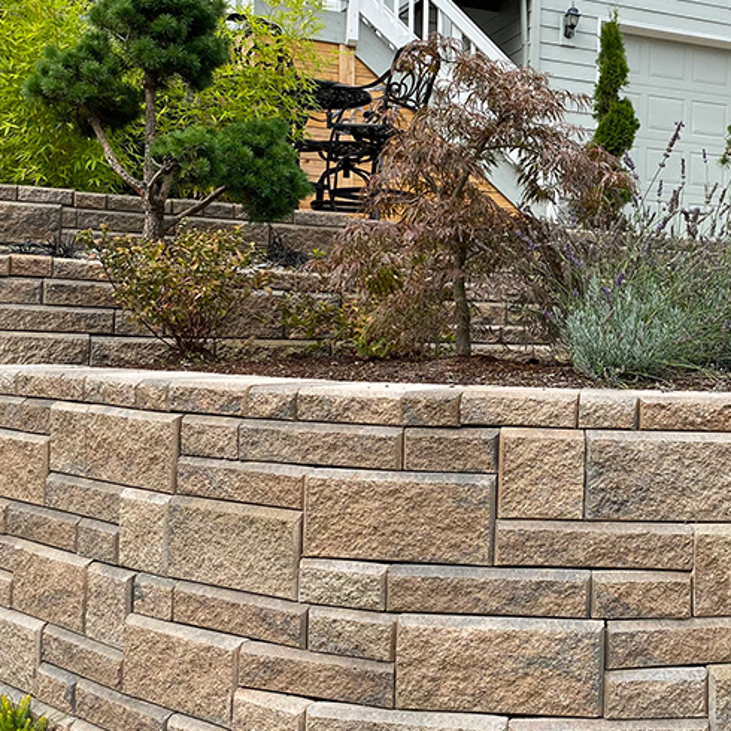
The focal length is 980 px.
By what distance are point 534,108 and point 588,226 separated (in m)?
0.49

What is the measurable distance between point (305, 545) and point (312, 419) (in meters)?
0.30

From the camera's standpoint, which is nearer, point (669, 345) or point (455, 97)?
point (669, 345)

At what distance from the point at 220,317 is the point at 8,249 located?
3.66 feet

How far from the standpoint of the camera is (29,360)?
3657mm

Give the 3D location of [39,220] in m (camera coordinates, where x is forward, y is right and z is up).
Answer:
(4.24, -1.38, 0.62)

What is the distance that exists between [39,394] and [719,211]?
2.51 m

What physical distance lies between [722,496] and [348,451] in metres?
0.89

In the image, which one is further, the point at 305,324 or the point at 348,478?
the point at 305,324

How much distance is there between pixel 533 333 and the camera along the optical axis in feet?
11.7

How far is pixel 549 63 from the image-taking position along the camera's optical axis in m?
7.95

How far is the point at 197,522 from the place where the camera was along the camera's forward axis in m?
2.53

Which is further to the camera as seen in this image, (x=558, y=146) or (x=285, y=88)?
(x=285, y=88)

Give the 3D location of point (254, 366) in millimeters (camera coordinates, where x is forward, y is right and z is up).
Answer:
(3519, -391, -1)

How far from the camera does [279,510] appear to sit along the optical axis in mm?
2413

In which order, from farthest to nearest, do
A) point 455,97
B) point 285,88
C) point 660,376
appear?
point 285,88
point 455,97
point 660,376

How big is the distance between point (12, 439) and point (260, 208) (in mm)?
1515

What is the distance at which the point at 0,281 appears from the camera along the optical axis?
12.1 feet

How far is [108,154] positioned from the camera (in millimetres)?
4176

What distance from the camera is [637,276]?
121 inches

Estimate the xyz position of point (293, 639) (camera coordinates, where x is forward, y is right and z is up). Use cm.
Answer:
(238, -17, -65)

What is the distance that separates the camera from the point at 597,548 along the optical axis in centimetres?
225

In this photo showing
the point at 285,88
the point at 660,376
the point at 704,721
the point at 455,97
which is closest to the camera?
the point at 704,721
